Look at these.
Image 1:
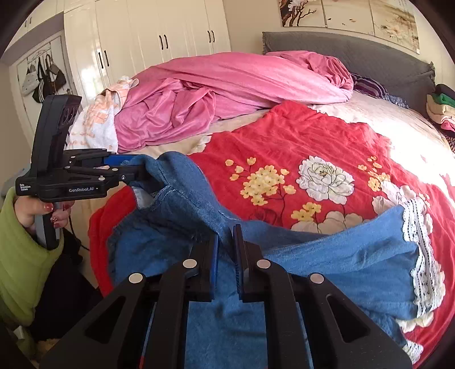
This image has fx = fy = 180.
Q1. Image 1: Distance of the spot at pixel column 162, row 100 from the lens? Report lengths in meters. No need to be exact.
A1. 0.52

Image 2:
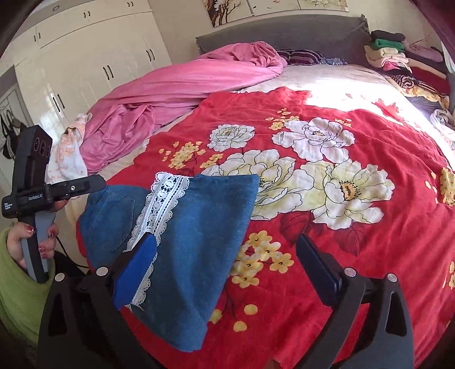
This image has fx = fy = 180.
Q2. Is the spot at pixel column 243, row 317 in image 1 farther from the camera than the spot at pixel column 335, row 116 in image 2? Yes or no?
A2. No

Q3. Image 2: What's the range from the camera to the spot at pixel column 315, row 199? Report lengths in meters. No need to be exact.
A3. 0.21

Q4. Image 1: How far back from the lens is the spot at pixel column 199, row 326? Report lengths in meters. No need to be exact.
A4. 0.14

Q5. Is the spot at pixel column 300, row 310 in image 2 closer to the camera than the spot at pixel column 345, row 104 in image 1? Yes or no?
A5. Yes

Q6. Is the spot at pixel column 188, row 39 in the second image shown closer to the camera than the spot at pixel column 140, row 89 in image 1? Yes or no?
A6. No

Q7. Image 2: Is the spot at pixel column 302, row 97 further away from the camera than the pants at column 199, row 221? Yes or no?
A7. Yes

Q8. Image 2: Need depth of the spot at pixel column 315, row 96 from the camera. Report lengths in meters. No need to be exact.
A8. 0.46

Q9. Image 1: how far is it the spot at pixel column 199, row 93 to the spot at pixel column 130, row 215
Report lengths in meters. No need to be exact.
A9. 0.47

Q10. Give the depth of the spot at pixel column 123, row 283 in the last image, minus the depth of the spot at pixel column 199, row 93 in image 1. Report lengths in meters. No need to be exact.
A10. -0.47

